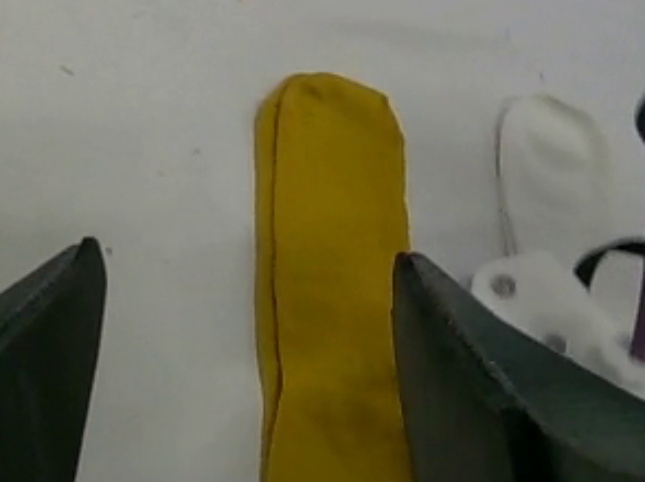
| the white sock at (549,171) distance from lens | 531 millimeters |
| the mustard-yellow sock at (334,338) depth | 375 millimeters |
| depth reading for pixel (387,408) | 379 millimeters |
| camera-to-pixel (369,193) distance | 416 millimeters |
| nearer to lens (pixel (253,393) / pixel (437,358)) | pixel (437,358) |
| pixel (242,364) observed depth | 349 millimeters |
